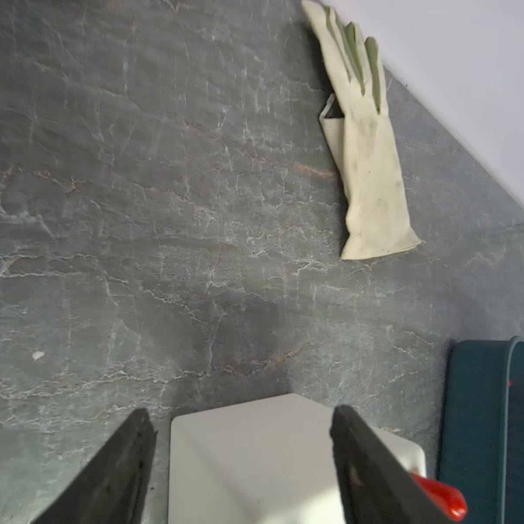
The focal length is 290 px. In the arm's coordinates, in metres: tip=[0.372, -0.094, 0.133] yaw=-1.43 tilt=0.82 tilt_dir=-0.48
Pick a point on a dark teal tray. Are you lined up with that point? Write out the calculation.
Dark teal tray: pixel (500, 463)
Spot straight below the gripper: (143, 367)
Offset right in the image ≈ 0.340 m
Offset up in the image ≈ -0.107 m
Image right, in the arm's axes = (cos(yaw), sin(yaw)) = (cos(-1.43), sin(-1.43)) = (0.140, -0.990)
Image up, in the arm's axes = (-sin(yaw), cos(yaw)) = (0.990, 0.140)
Move = offset right × image right + offset up × image up = 0.340 × (0.140, -0.990) + (-0.107) × (0.990, 0.140) = (-0.058, -0.352) m
Target = tip + move = (0.372, -0.094) + (-0.058, -0.352) = (0.314, -0.446) m
Length of the move = √((-0.058)² + (-0.352)²) = 0.357 m
Lined up (within 0.02 m)? 0.357 ≥ 0.02, so no
